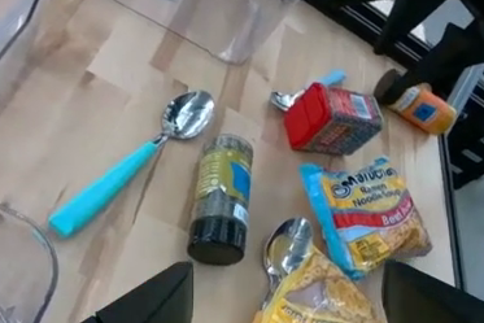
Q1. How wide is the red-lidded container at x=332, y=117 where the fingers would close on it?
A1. 4.0 in.

